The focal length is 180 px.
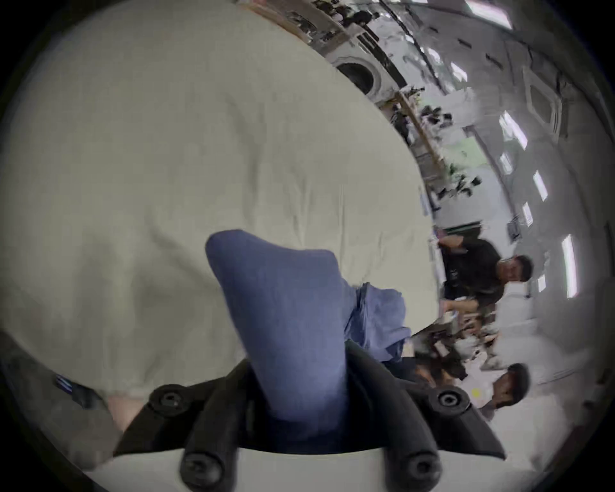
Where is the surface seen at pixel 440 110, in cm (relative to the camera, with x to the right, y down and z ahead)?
(366.3, -375.5, 321.1)

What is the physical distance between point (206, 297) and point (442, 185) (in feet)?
16.483

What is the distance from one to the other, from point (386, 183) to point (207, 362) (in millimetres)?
618

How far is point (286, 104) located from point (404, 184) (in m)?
0.628

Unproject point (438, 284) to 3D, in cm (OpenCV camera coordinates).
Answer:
(70.8, 20.7, 81.7)

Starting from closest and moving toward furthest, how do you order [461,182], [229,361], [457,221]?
1. [229,361]
2. [461,182]
3. [457,221]

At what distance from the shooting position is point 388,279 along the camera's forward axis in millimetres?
408

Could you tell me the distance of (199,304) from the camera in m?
0.153

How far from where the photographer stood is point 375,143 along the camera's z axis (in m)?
0.577

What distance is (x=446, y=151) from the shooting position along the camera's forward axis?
12.253ft

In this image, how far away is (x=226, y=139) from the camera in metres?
0.194

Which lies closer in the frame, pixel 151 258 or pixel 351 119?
pixel 151 258

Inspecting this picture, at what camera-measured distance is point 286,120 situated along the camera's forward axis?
0.274m

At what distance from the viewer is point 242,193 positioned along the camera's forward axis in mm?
201

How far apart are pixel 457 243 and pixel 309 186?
1.292 m

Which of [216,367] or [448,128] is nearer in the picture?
[216,367]

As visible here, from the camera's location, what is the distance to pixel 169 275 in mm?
138

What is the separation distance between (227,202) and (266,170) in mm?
75

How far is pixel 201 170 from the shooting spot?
17.0cm

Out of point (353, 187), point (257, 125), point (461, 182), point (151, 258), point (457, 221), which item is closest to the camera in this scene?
point (151, 258)

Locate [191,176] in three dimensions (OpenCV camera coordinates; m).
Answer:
(-0.125, -0.076, 0.161)

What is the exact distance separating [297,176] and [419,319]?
0.624 metres

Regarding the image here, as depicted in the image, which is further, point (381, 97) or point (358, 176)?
point (381, 97)
